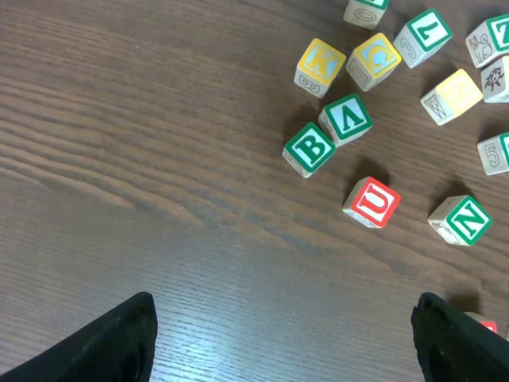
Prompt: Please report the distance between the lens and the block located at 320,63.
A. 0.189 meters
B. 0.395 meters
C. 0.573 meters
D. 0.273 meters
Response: D

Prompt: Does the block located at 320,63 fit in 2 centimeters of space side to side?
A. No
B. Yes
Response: A

